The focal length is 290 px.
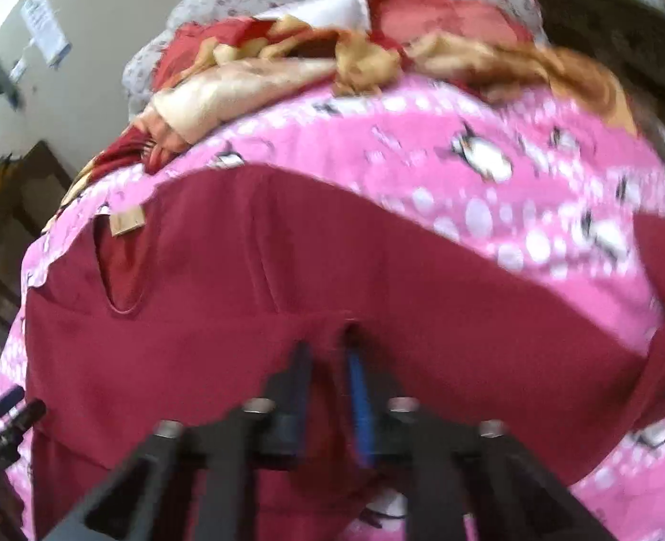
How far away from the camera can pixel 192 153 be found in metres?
0.24

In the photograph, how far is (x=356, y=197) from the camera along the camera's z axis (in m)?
0.16

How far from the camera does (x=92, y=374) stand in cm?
16.0

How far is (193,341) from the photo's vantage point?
0.501 feet

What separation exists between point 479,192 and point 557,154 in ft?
0.63

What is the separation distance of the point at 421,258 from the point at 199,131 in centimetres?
24.3

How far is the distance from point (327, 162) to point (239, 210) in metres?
0.07

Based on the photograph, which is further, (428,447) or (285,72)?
(285,72)

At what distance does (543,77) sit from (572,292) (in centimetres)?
28.6

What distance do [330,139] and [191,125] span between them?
0.496 ft

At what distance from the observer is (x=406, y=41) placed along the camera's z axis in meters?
0.50

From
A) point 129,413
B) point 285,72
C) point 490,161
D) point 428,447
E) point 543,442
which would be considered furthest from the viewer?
point 285,72

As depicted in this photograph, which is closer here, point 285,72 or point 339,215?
point 339,215

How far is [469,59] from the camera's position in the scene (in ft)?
0.86

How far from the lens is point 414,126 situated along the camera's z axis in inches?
7.56

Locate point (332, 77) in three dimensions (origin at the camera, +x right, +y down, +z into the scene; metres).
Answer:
(0.001, -0.208, 0.267)

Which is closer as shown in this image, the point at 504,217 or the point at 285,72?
the point at 504,217

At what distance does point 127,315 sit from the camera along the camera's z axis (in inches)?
7.57

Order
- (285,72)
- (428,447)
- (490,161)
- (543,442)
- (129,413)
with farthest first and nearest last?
(285,72) > (490,161) > (129,413) > (543,442) > (428,447)

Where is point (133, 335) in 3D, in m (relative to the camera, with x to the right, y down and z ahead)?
(-0.146, 0.047, 0.175)

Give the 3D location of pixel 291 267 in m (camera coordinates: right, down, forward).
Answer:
(-0.021, -0.002, 0.152)

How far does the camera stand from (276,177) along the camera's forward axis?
6.28 inches

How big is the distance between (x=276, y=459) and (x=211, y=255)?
0.13 metres
